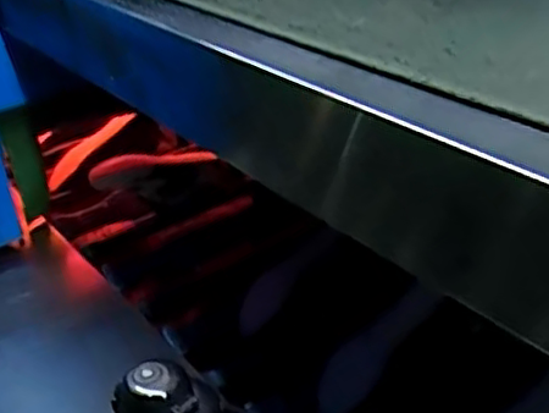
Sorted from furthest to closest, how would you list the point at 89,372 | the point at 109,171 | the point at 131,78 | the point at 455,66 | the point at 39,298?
the point at 109,171 > the point at 39,298 > the point at 89,372 > the point at 131,78 > the point at 455,66

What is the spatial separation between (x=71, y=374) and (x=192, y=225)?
39.5 cm

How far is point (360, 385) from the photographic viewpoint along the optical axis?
2.963 feet

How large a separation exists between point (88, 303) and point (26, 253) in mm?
141

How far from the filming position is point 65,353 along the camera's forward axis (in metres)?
1.006

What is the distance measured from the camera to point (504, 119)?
17.20 inches

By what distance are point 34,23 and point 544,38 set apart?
2.038 feet

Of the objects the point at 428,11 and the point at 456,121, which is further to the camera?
the point at 428,11

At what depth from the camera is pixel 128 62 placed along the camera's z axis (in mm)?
780

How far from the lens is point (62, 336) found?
1.036 metres

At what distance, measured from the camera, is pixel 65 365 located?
98.7 centimetres

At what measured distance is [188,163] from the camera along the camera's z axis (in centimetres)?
137.6

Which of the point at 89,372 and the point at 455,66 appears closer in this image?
the point at 455,66

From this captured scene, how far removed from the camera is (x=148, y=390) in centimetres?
54.7

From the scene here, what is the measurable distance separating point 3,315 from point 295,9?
0.603m

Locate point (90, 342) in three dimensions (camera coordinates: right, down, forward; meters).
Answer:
(-0.241, 0.179, 1.026)

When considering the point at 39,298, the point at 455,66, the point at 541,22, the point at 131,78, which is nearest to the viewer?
the point at 455,66

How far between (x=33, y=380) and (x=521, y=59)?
706 millimetres

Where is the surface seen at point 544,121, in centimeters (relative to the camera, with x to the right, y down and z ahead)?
(14.9, -4.7, 43.2)

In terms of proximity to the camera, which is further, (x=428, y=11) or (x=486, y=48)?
(x=428, y=11)

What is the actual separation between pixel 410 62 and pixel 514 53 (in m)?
0.070

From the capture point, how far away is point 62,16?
88.8cm

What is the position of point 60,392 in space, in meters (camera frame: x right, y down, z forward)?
(-0.258, 0.224, 0.939)
